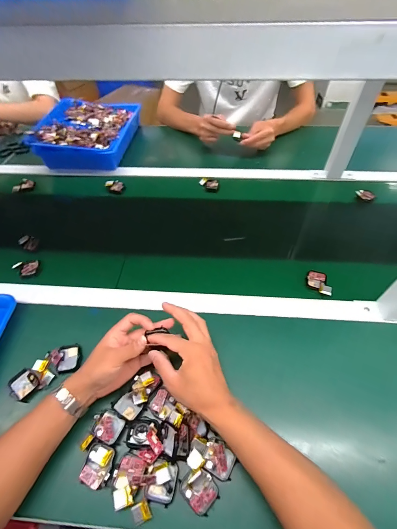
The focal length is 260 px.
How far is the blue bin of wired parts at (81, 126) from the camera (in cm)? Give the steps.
Endpoints: (25, 136), (130, 144)
Actual span ≈ 34.8 cm
Span in pixels = √((130 - 25)² + (144 - 136)²) = 105 px
Distance from the camera = focal length × actual span / span in pixels = 260 × 34.8 / 105 = 86.2 cm
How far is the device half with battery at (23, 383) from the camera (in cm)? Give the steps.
Endpoints: (12, 396), (36, 372)
Actual span ≈ 5.4 cm
Span in pixels = √((36 - 12)² + (396 - 372)²) = 34 px
Distance from the camera = focal length × actual span / span in pixels = 260 × 5.4 / 34 = 41.3 cm
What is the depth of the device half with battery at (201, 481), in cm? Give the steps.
Endpoints: (194, 447), (204, 515)
Actual span ≈ 8.9 cm
Span in pixels = √((204 - 194)² + (515 - 447)²) = 69 px
Distance from the camera = focal length × actual span / span in pixels = 260 × 8.9 / 69 = 33.5 cm
